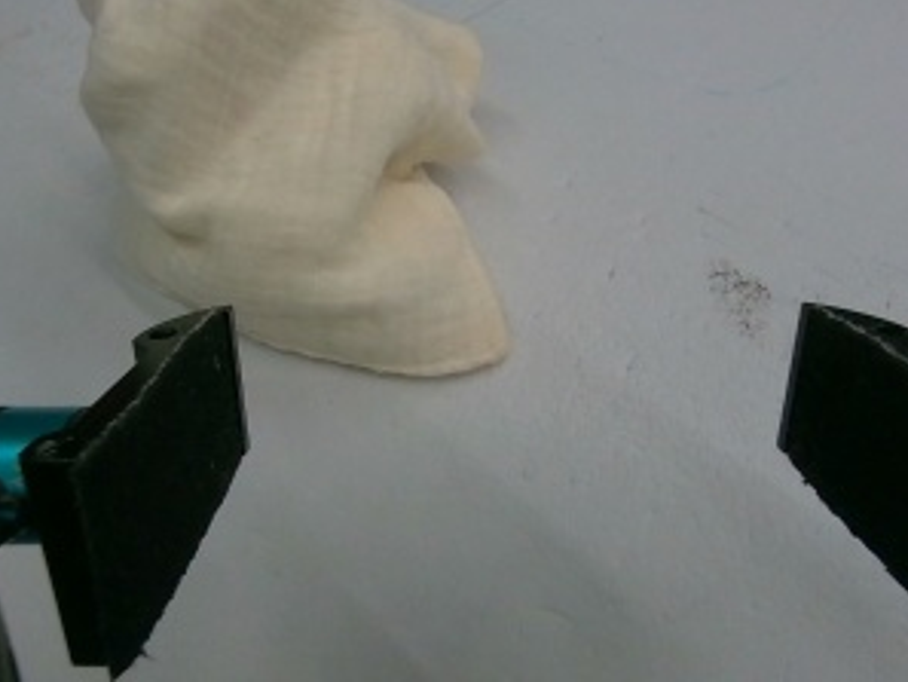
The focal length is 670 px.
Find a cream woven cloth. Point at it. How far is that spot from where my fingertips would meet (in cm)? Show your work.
Where the fingertips would meet: pixel (494, 353), depth ≈ 11.2 cm
Cream woven cloth: pixel (279, 90), depth ≈ 17.0 cm
Forward = object depth - fingertip depth = 17.0 - 11.2 = 5.8 cm
Right of the fingertips ≈ -5.0 cm
Down from the fingertips ≈ -6.4 cm
Distance = √(forward² + right² + down²) = √(5.8² + (-5.0)² + (-6.4)²) = 10.0 cm
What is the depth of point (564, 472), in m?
0.155
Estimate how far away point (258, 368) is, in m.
0.176
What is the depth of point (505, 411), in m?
0.166
